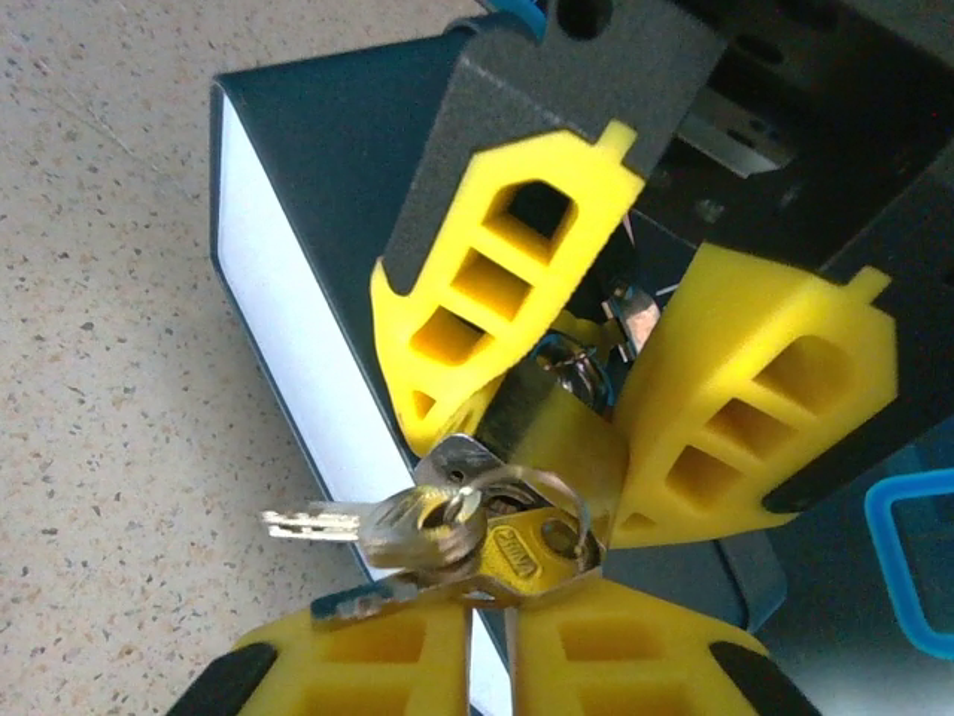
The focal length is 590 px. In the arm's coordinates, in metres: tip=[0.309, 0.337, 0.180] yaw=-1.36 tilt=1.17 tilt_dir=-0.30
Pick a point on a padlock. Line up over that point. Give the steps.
Padlock: at (540, 391)
Spot straight below the gripper: (107, 620)
Error right in the image ~ -0.002 m
Error up in the image ~ 0.028 m
Image right, in the arm's axes = (cos(yaw), sin(yaw)) = (cos(-1.36), sin(-1.36)) = (0.209, -0.978)
Image up, in the arm's axes = (-sin(yaw), cos(yaw)) = (0.978, 0.209)
Move = error right * image right + error up * image up = -0.002 * (0.209, -0.978) + 0.028 * (0.978, 0.209) = (0.027, 0.008) m
New position = tip + move = (0.309, 0.337) + (0.027, 0.008) = (0.336, 0.345) m
Length of the move = sqrt(0.027**2 + 0.008**2) = 0.028 m
Lined up to begin with (within 0.02 m)? 0.028 >= 0.02, so no
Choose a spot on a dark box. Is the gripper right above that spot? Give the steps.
Dark box: at (298, 224)
Spot straight below the gripper: (107, 620)
Error right in the image ~ -0.030 m, after correcting for the viewing angle (in raw pixels, the point is right of the landing spot)
Error up in the image ~ 0.066 m
Image right, in the arm's axes = (cos(yaw), sin(yaw)) = (cos(-1.36), sin(-1.36)) = (0.209, -0.978)
Image up, in the arm's axes = (-sin(yaw), cos(yaw)) = (0.978, 0.209)
Move = error right * image right + error up * image up = -0.030 * (0.209, -0.978) + 0.066 * (0.978, 0.209) = (0.058, 0.043) m
New position = tip + move = (0.309, 0.337) + (0.058, 0.043) = (0.367, 0.380) m
Length of the move = sqrt(0.058**2 + 0.043**2) = 0.072 m
Lined up (within 0.02 m)? 0.072 >= 0.02, so no
